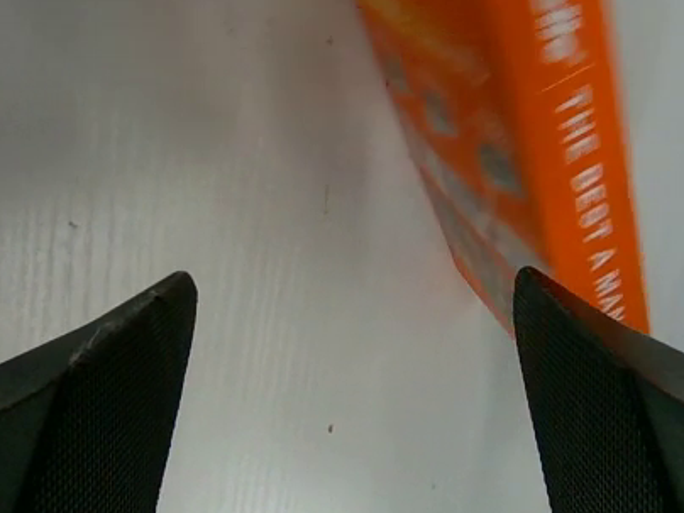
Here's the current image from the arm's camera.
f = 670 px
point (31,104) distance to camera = 169 millimetres
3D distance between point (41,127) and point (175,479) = 129 millimetres
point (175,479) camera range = 236 millimetres
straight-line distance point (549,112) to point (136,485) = 111 millimetres
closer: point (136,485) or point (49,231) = point (136,485)
